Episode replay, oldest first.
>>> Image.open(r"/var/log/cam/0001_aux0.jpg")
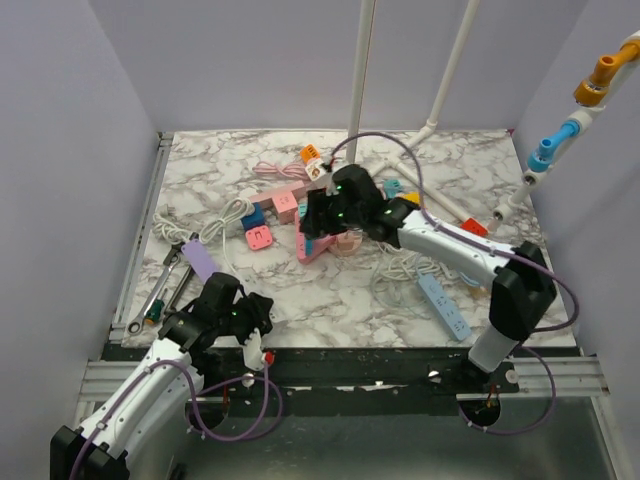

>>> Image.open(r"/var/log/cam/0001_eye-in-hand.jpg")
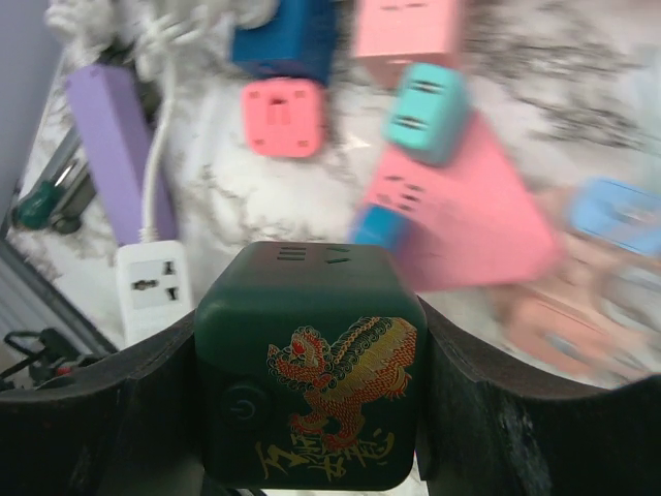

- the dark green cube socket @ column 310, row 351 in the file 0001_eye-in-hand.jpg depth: 9.4 cm
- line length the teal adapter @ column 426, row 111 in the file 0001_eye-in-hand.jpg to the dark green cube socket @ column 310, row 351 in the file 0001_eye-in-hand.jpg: 14.2 cm
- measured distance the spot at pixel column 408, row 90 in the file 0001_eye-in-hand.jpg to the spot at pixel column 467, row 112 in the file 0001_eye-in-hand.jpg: 4.3 cm
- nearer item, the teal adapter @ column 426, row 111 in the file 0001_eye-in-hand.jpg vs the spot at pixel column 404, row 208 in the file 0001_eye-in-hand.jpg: the teal adapter @ column 426, row 111 in the file 0001_eye-in-hand.jpg
